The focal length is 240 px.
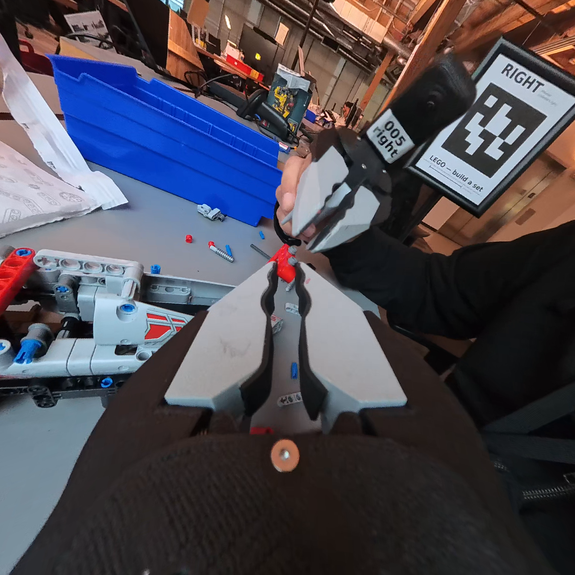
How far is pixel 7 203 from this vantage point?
0.664 ft

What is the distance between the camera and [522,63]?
53.7cm

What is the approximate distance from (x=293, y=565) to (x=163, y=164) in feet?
1.323

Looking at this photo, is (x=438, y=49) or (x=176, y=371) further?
(x=438, y=49)

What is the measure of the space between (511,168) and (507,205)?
5.045 metres

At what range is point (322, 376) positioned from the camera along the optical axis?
7.0 centimetres

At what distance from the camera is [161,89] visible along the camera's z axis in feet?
1.421

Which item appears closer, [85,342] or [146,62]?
[85,342]

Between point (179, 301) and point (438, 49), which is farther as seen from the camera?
point (438, 49)

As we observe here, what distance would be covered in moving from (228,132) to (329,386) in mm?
545

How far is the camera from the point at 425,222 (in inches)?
193.29

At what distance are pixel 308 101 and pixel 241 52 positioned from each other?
5174 millimetres

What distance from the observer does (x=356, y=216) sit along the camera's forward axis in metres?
0.179

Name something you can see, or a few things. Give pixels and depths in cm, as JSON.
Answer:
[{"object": "blue bin", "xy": [161, 140], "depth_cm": 31.2}, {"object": "framed sign", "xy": [497, 130], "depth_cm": 58.5}, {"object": "grey table", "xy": [149, 236], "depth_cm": 27.4}, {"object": "small red Lego beam", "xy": [286, 270], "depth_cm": 13.2}]

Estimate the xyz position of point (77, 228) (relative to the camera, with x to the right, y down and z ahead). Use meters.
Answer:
(-0.207, -0.058, 0.237)

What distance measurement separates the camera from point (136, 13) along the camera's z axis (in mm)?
582

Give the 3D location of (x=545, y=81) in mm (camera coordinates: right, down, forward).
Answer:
(572, -456, 535)

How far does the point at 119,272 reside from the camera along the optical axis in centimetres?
11.6
